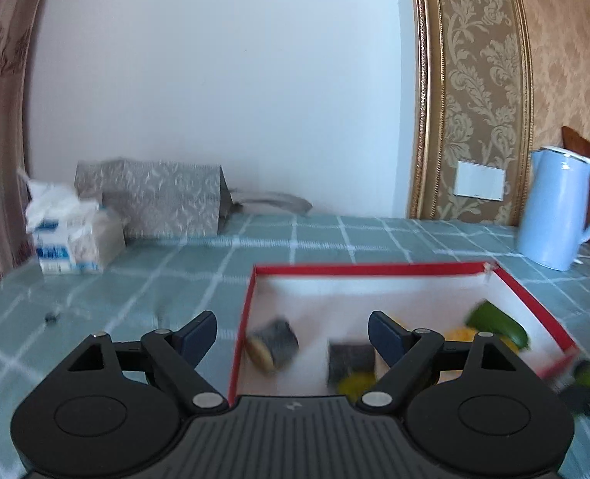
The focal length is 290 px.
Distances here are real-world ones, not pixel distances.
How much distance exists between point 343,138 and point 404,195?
8.39 inches

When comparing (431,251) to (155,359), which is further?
(431,251)

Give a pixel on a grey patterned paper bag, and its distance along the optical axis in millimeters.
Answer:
(165, 198), 444 millimeters

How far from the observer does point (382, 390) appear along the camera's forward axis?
6.3 centimetres

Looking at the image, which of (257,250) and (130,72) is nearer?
(257,250)

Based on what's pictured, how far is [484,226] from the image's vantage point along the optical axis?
1.926ft

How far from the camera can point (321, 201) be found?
768mm

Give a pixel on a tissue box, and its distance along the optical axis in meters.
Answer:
[73,236], 0.313 meters

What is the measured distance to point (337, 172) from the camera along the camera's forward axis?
74.1cm

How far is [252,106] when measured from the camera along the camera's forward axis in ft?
2.23

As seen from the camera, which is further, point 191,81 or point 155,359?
point 191,81

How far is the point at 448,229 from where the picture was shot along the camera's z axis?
56.7 cm

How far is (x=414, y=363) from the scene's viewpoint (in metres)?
0.07

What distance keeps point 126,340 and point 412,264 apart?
0.32 meters

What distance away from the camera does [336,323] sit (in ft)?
0.89

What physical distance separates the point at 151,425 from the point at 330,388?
172 mm

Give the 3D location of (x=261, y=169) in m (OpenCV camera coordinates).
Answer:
(-0.088, -0.184, 0.736)

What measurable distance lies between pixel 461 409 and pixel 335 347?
0.497 ft

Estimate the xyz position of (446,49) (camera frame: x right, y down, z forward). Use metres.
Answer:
(0.381, -0.480, 0.535)
